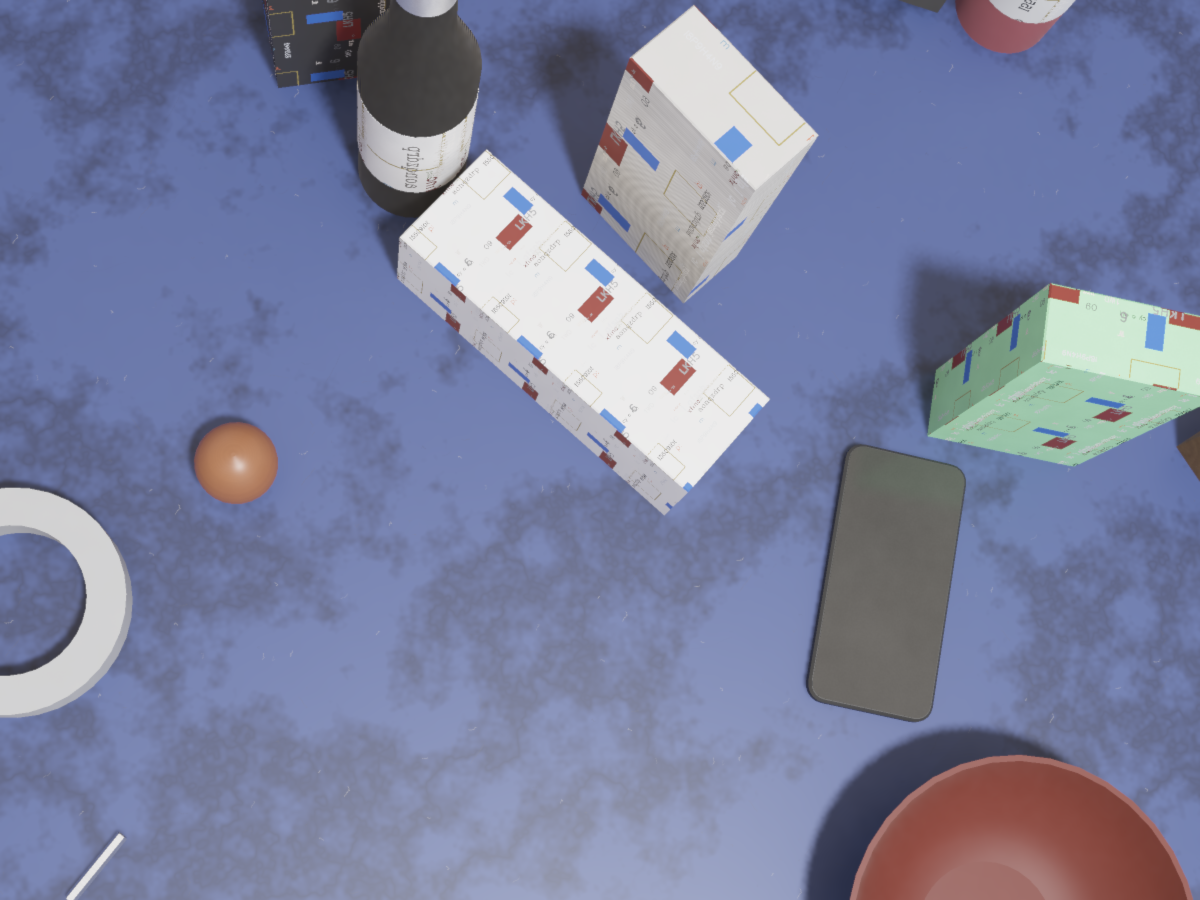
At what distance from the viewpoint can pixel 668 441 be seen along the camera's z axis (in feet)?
2.79

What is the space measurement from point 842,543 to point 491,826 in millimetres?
244

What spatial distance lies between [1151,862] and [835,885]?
164mm

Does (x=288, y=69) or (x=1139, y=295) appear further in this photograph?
(x=1139, y=295)

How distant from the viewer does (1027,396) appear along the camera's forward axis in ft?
2.76

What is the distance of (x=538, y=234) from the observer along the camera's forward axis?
86.5 centimetres

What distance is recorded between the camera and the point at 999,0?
0.96 metres

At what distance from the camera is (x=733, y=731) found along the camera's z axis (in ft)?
2.94

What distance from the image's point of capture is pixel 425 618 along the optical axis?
0.89 meters

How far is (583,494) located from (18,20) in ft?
1.34

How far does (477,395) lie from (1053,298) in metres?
0.31

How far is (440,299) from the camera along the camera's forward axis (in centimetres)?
89.3

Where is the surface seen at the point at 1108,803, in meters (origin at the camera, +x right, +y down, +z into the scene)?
(0.264, 0.184, 0.865)

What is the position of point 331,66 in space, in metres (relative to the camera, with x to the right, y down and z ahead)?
(-0.149, -0.212, 0.922)

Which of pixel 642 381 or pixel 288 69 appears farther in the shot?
pixel 288 69

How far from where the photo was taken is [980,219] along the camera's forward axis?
979mm

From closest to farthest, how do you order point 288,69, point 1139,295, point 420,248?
1. point 420,248
2. point 288,69
3. point 1139,295

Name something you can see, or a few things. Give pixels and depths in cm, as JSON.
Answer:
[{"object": "phone", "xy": [886, 584], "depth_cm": 91.6}]
